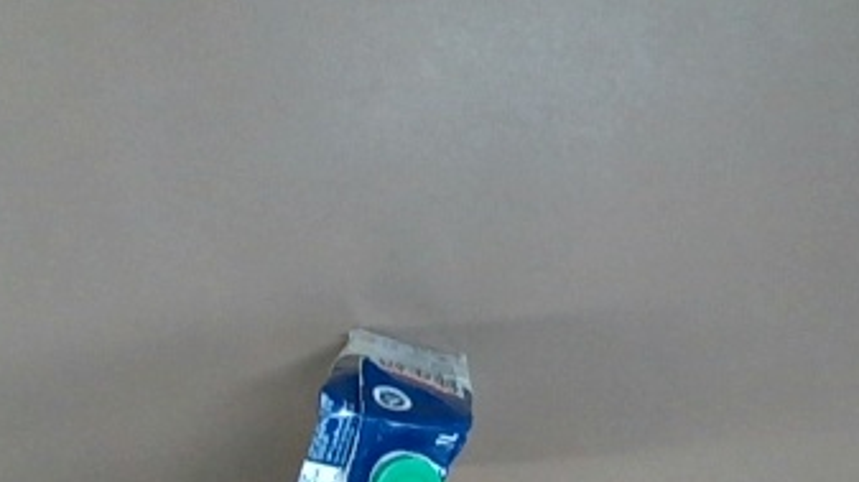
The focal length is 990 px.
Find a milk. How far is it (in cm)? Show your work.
Location: (383, 473)
Opposite edges: (317, 432), (446, 469)
Size in the image = √((446 - 317)² + (469 - 432)²) = 134 px
True size ≈ 5.9 cm
Distance from the camera = focal length × true size / size in the image = 990 × 5.9 / 134 = 43.6 cm
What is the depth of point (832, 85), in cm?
60.2
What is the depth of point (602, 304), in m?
0.619
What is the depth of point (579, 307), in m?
0.619
